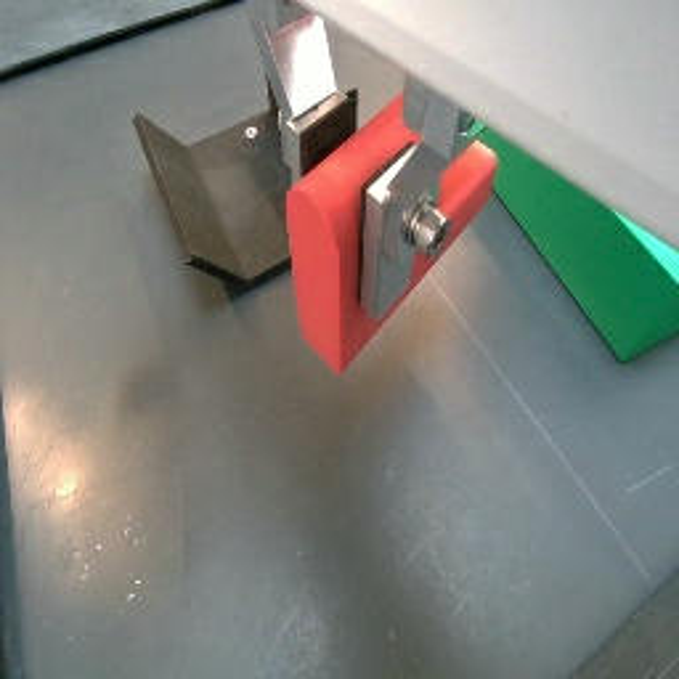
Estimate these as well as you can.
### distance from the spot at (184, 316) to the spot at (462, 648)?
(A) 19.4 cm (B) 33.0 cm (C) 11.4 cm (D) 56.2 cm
A

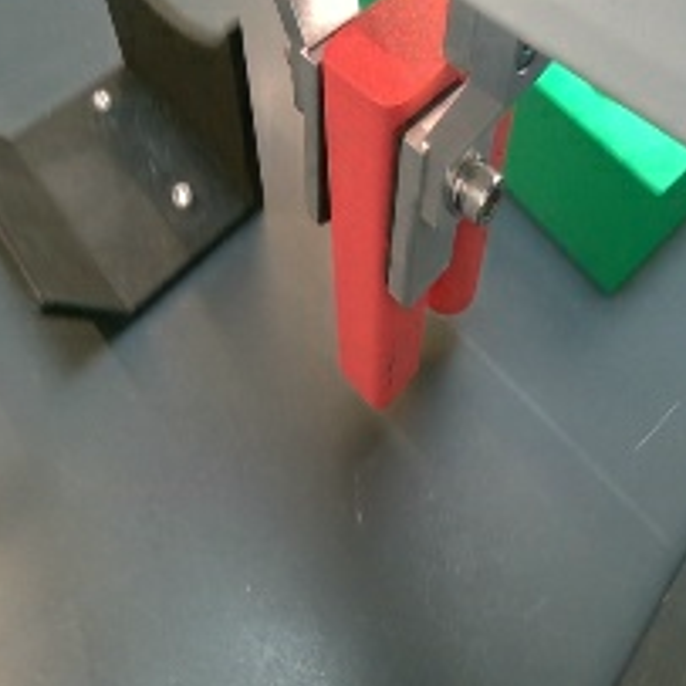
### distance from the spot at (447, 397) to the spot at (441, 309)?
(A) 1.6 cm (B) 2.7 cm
B

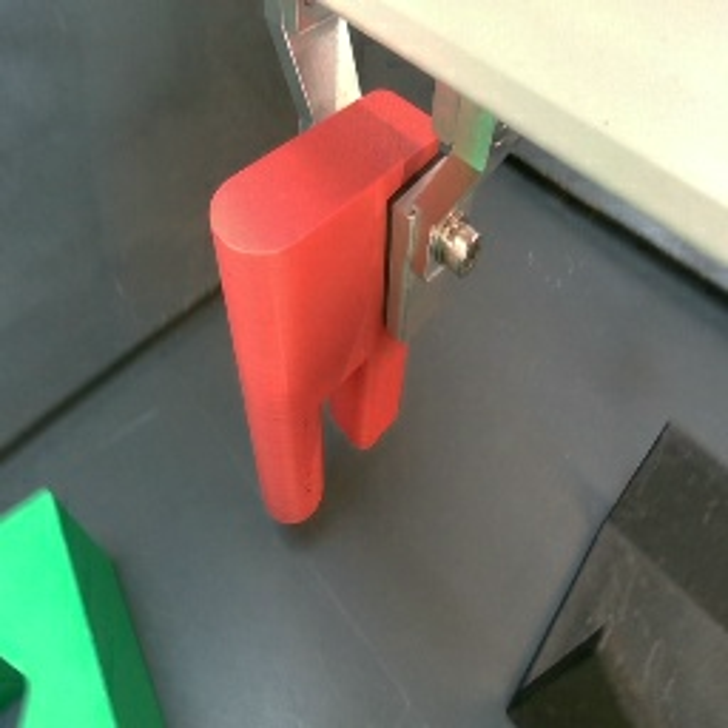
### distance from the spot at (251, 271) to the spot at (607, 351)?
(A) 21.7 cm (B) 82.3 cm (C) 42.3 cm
A

